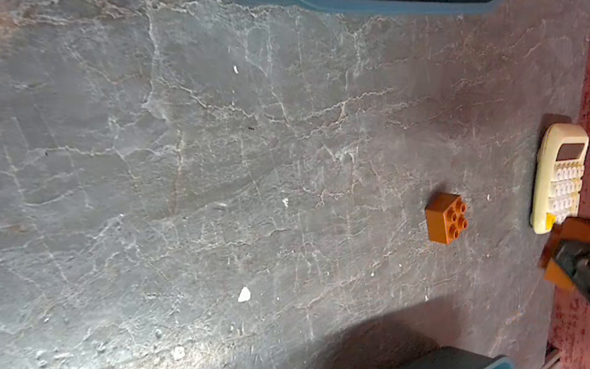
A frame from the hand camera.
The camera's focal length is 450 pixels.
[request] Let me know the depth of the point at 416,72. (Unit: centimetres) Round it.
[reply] 37 cm.
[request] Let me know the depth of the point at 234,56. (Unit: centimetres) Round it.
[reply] 25 cm.
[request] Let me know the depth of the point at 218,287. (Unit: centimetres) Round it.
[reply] 26 cm.
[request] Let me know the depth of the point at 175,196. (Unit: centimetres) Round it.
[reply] 24 cm.
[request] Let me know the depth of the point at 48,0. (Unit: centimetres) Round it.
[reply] 19 cm.
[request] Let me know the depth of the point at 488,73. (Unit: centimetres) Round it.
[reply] 45 cm.
